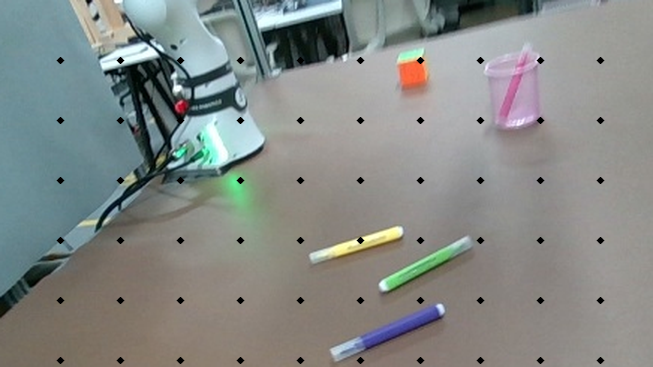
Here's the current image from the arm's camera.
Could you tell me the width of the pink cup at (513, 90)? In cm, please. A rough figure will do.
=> It's about 8 cm across.
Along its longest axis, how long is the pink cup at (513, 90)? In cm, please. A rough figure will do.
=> About 13 cm.
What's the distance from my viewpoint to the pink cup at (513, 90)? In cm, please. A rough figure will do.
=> Maybe 95 cm.
